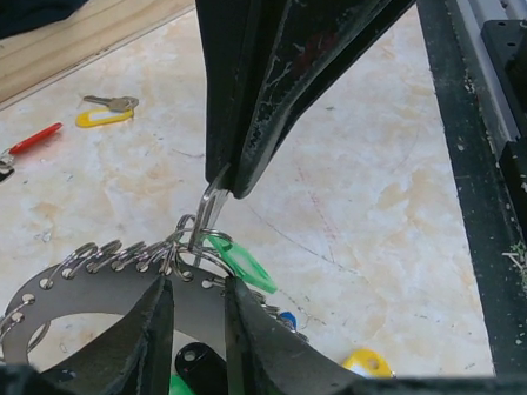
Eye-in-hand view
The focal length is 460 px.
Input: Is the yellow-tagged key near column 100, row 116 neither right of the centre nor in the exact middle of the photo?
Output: yes
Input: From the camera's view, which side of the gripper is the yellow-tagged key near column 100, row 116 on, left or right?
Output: left
